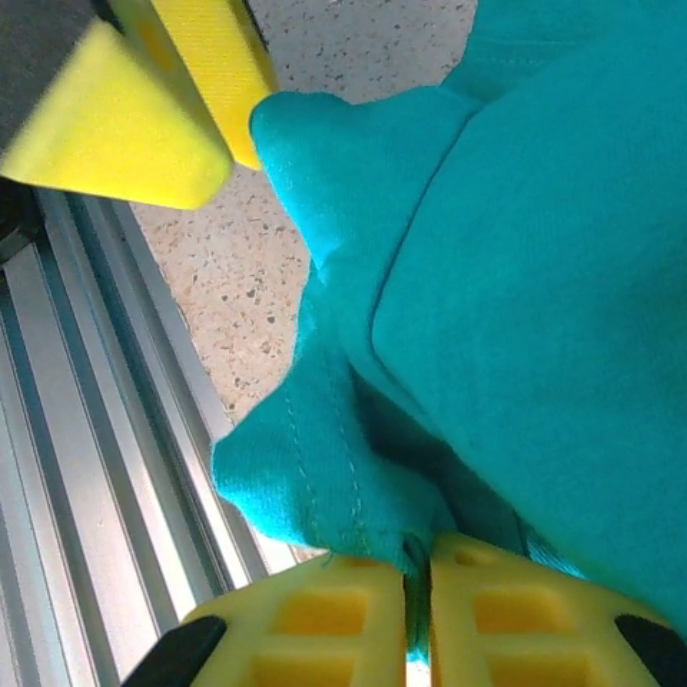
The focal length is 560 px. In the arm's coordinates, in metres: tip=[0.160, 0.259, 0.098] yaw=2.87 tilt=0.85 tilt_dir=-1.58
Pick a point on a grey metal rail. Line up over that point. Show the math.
Grey metal rail: at (96, 533)
Where the gripper would land: (497, 554)
Error right in the picture ≈ -0.159 m
Error up in the picture ≈ 0.008 m
Picture right, in the arm's axes = (cos(yaw), sin(yaw)) = (cos(2.87), sin(2.87)) = (-0.963, 0.268)
Picture up, in the arm's axes = (-sin(yaw), cos(yaw)) = (-0.268, -0.963)
Move = error right × picture right + error up × picture up = -0.159 × (-0.963, 0.268) + 0.008 × (-0.268, -0.963) = (0.151, -0.050) m
Goal = tip + move = (0.160, 0.259) + (0.151, -0.050) = (0.311, 0.209) m
Length of the move = √(0.151² + (-0.050)²) = 0.159 m
Lined up to begin with (within 0.02 m)? 0.159 ≥ 0.02, so no
